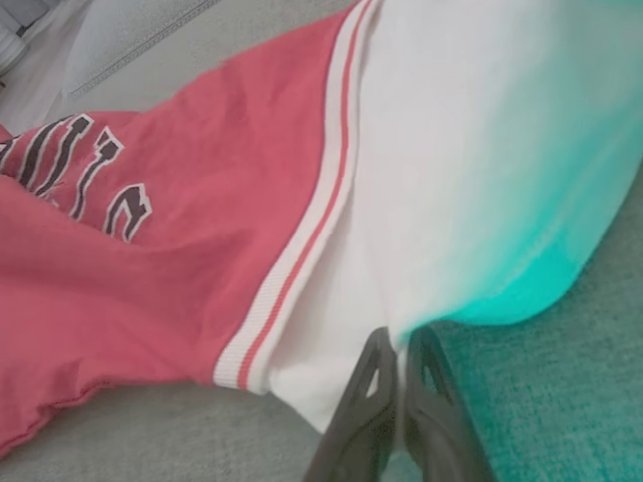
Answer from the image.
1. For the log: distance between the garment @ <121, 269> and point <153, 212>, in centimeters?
Around 2.7 cm.
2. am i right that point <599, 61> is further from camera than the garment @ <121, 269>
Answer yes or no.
No.
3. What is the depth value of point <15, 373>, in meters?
Around 0.176 m.
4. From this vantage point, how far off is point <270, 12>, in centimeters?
Around 26.7 cm.
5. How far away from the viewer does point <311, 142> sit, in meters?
Around 0.150 m.
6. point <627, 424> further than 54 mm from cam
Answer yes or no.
Yes.
